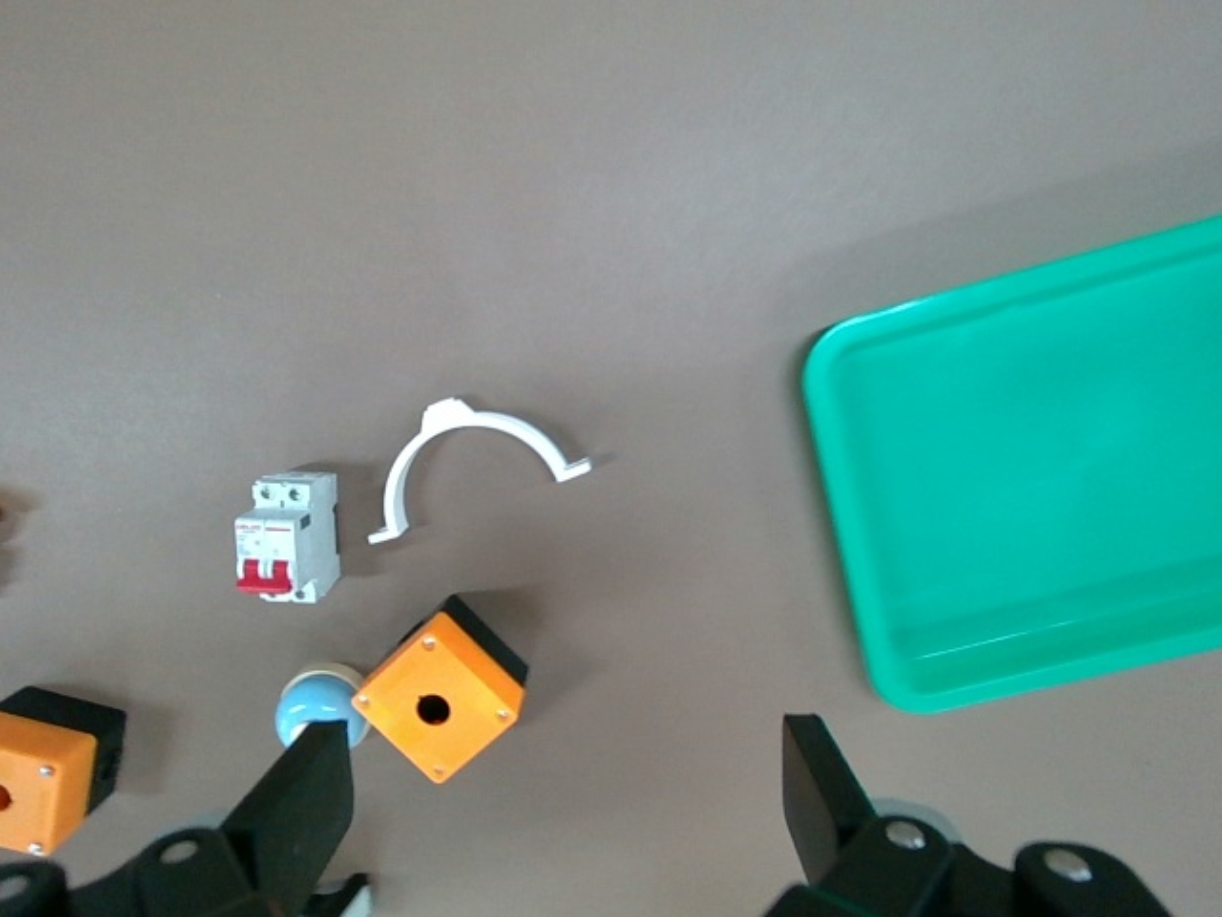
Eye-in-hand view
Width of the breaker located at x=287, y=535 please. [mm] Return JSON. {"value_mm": 60}
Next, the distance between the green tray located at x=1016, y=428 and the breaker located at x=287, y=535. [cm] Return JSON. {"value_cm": 45.1}
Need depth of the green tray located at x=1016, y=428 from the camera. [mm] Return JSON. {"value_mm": 463}
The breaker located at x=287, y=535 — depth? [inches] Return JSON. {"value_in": 17.0}
